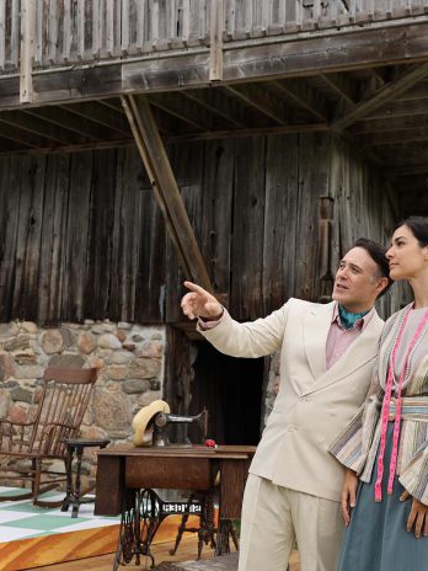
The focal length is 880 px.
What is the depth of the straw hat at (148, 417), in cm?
508.6
